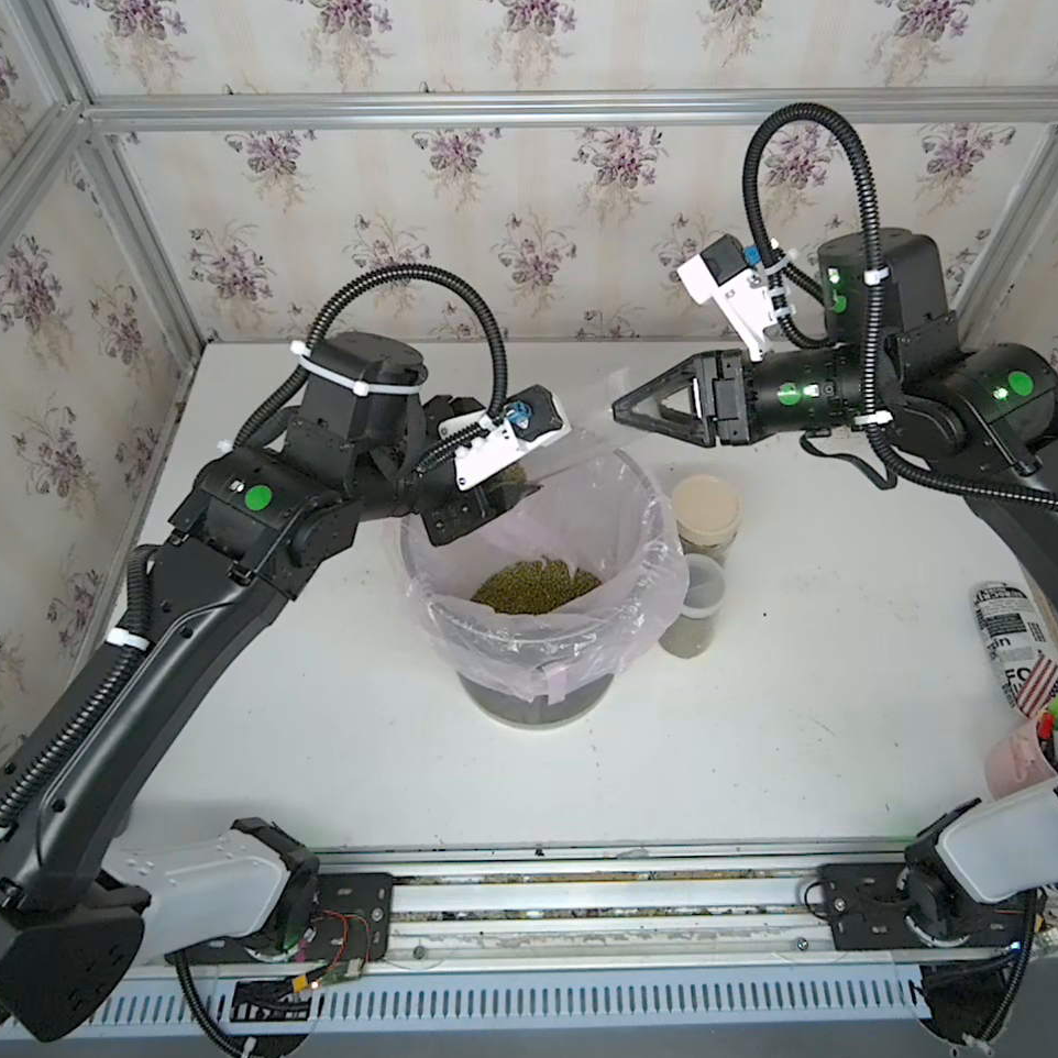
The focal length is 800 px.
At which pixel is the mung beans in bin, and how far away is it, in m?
(530, 587), 0.933 m
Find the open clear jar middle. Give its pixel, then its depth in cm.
(691, 636), 91.2 cm
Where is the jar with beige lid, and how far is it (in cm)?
(708, 520), 85.6 cm
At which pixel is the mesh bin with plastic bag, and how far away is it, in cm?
(538, 613), 65.9 cm
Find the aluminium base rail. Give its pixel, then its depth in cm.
(626, 943), 73.8 cm
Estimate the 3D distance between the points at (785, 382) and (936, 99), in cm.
63.4
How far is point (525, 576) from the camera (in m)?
0.937
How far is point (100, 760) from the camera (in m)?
0.394
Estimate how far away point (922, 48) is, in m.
0.954
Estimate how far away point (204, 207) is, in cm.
108.8
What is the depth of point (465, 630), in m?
0.649
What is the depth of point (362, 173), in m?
1.066
